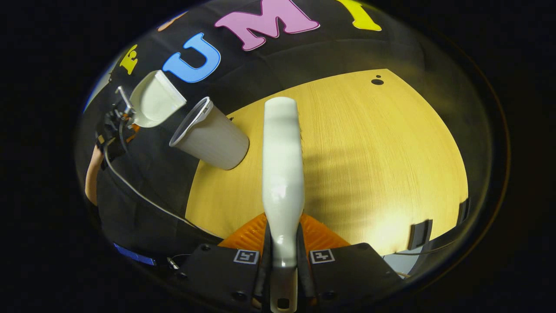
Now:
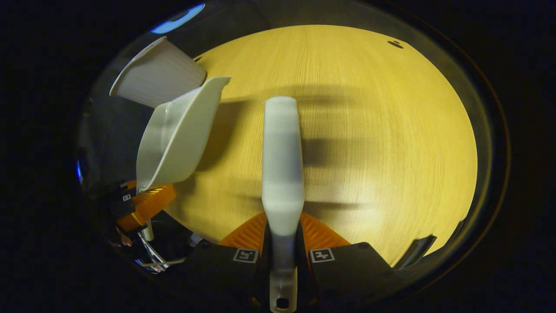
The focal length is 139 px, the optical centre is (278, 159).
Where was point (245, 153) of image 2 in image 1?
hidden
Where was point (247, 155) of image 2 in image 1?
hidden
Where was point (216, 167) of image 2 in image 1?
hidden
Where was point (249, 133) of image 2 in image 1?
hidden
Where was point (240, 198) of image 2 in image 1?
hidden
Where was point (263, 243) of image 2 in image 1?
on the gripper
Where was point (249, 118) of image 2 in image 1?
hidden
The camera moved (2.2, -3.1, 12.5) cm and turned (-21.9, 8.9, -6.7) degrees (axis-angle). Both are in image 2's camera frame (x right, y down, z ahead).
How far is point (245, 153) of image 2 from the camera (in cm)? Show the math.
Match in image 1: hidden, so can't triangulate
Estimated depth ≈ 17.1 cm
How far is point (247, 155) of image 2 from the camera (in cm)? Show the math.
Match in image 1: hidden, so can't triangulate
Estimated depth ≈ 17.0 cm
